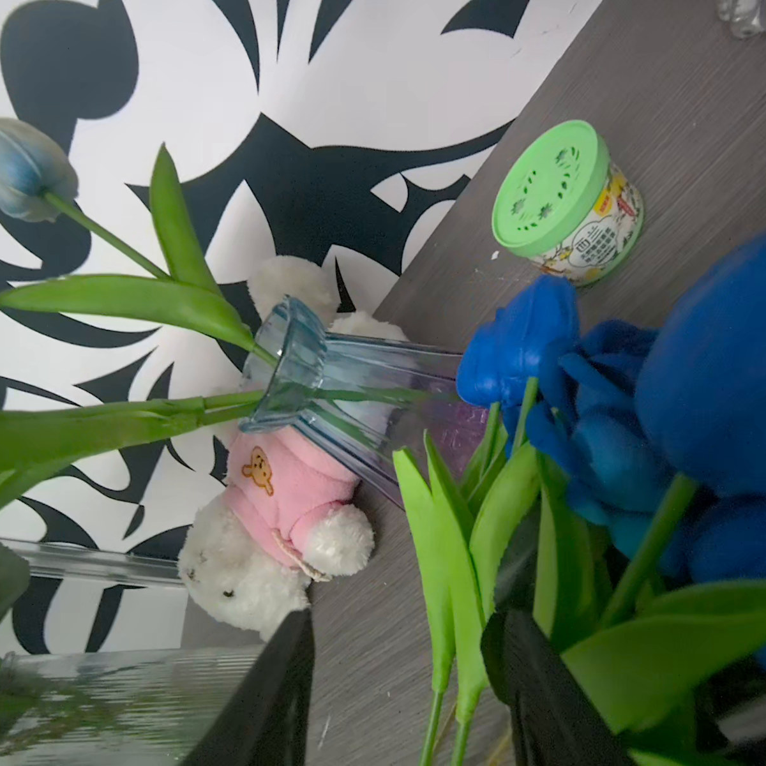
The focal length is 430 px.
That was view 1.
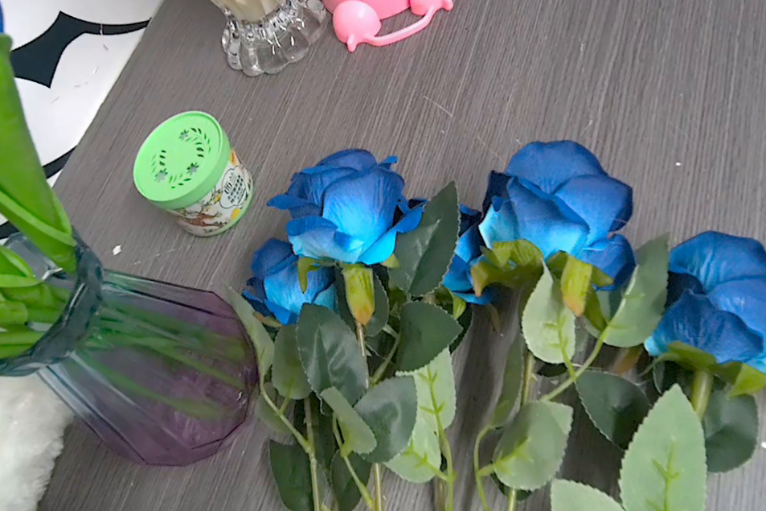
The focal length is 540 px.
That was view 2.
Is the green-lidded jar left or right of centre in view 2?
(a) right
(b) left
(b) left

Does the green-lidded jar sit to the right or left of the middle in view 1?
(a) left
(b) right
(b) right

